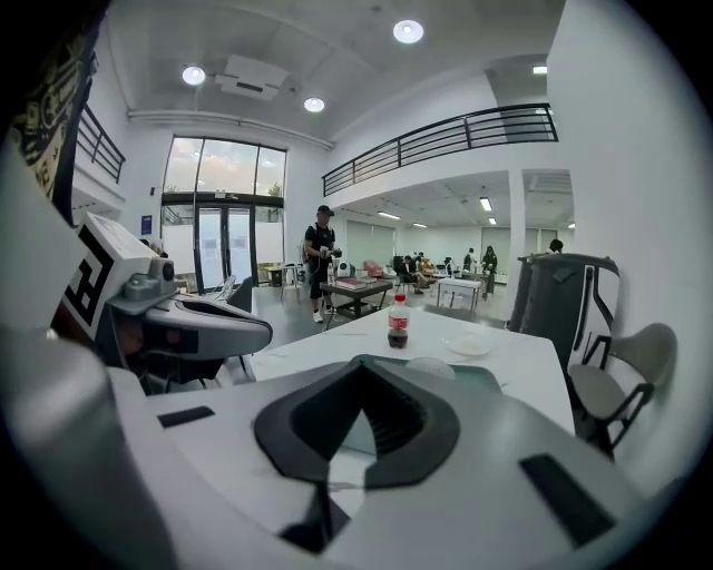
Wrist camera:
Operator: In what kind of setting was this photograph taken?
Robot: It was taken in a large, bright indoor space with white walls, a high ceiling and a railed upper level.
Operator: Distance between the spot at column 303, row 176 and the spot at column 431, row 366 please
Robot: Best guess: 6.45 m.
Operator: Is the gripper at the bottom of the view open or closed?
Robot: The gripper's jaws appear to be open, with a gap visible between them.
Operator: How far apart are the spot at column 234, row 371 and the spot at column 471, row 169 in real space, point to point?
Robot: roughly 4.30 m
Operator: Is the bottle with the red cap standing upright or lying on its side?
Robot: The bottle is standing upright.
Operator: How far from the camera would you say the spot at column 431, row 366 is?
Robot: Roughly 0.24 m from the viewpoint.
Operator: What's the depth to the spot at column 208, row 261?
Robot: Close to 3.76 m.
